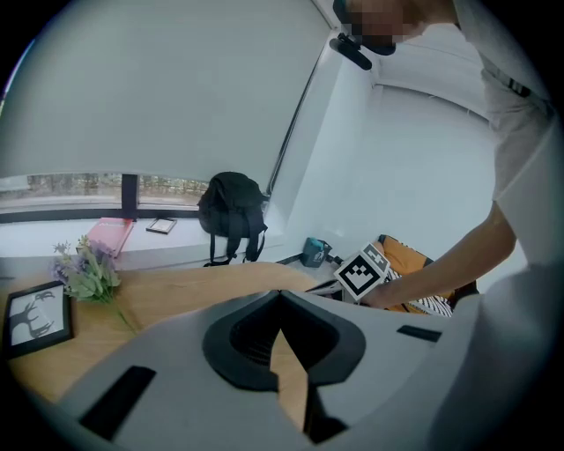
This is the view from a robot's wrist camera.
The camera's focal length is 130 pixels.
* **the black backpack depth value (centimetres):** 64.5
